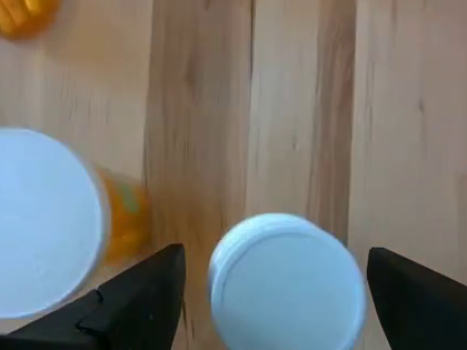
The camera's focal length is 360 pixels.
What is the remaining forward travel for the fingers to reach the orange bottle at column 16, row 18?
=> 61 millimetres.
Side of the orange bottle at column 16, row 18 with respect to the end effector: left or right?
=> Left.
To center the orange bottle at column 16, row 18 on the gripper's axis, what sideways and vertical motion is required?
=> Left by 103 millimetres, up by 76 millimetres.
